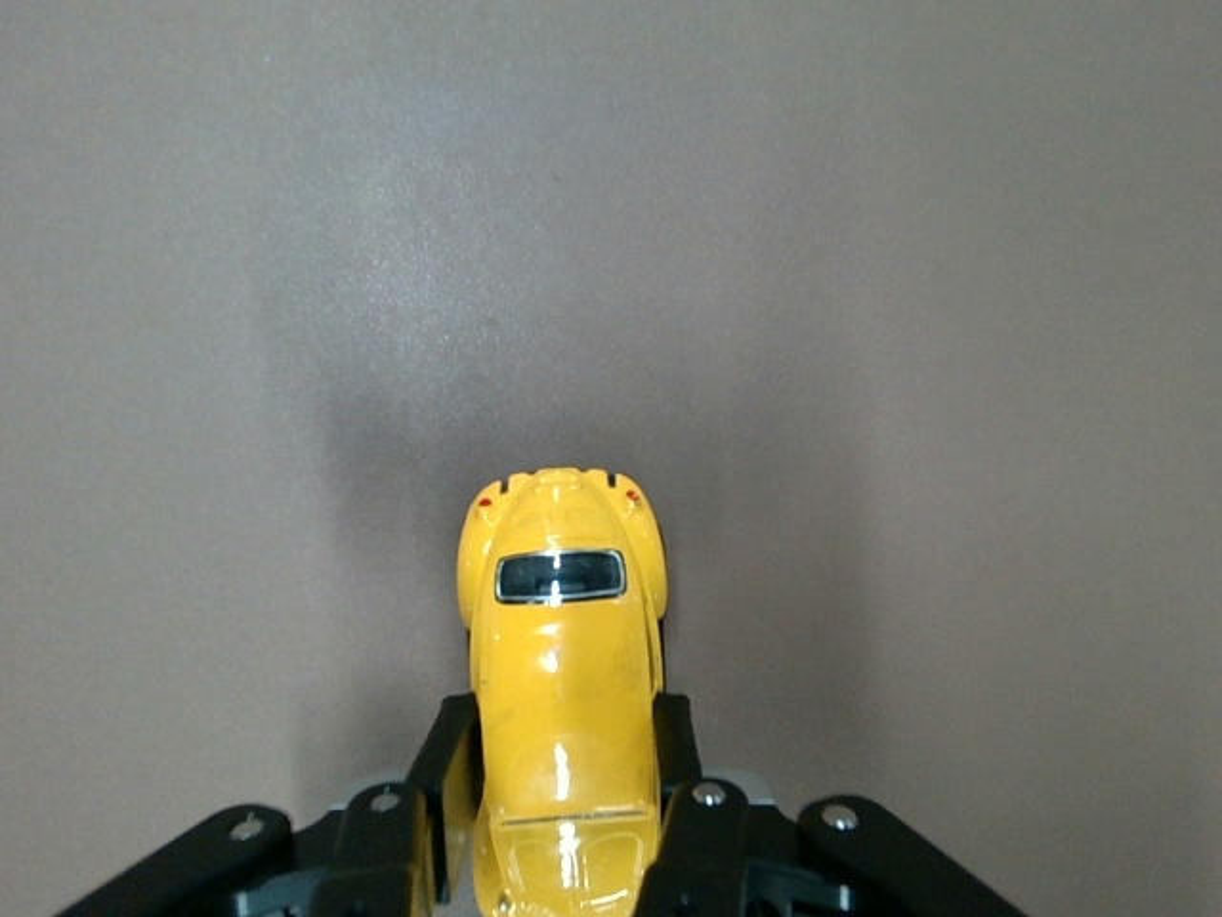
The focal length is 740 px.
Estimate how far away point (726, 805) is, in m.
0.114
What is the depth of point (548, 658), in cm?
15.1
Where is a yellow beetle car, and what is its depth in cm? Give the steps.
Pixel: (562, 558)
Endpoints: (474, 692), (655, 692)
Span in pixels = 655 - 474 = 181 px
Actual span ≈ 3.8 cm
Distance = focal length · actual span / span in pixels = 740 · 3.8 / 181 = 15.5 cm
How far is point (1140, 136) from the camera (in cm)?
19.5
